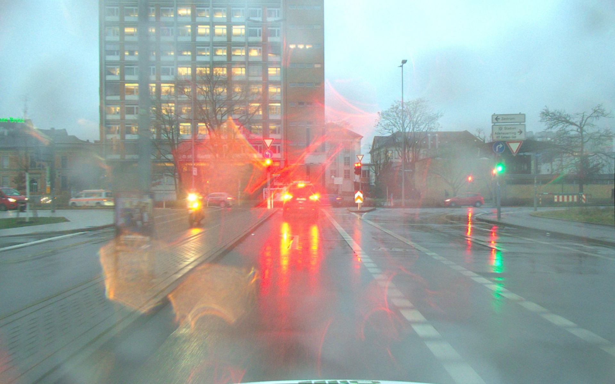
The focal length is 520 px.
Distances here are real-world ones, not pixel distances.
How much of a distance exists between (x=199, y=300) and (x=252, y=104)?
93.5ft

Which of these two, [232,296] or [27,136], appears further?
[27,136]

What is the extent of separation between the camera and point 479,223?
27.4m

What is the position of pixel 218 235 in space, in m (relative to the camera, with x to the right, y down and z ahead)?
(-2.80, 1.30, 15.35)

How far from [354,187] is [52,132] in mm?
23424

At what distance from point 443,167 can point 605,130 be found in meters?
7.88

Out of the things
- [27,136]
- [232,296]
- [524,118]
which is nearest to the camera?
[232,296]

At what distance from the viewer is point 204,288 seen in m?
7.93

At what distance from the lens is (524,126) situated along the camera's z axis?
26766 mm

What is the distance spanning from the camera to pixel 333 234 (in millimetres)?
34720

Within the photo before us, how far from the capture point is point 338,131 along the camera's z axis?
37.8m

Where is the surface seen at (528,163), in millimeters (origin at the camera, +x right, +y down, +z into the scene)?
(11143, -1267, 26713)

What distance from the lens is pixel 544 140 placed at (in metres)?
26.5

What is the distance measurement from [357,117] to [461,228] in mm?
13024

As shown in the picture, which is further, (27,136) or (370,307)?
(370,307)

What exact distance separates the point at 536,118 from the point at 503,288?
20.4 metres

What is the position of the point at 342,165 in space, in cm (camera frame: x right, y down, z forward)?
(203, -151, 3477)

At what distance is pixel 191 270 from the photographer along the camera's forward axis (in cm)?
871

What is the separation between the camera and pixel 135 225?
7863mm

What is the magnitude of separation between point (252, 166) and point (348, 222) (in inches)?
291

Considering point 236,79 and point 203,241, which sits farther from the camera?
point 236,79

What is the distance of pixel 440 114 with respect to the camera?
90.8 ft

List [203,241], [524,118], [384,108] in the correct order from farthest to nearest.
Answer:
1. [384,108]
2. [524,118]
3. [203,241]
